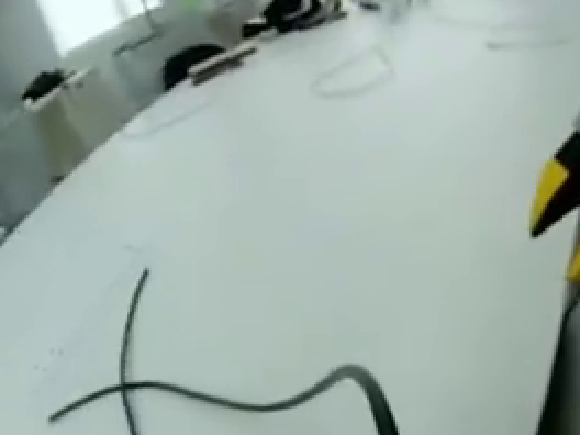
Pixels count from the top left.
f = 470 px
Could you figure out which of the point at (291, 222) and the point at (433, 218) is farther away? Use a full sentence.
Seen from the camera, of the point at (291, 222) and the point at (433, 218) the further one is the point at (291, 222).
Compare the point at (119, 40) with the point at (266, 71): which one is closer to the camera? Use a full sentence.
In this photo, of the point at (119, 40) and the point at (266, 71), the one closer to the camera is the point at (266, 71).
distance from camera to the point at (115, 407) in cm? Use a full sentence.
The picture puts the point at (115, 407) at a depth of 45.7 cm.
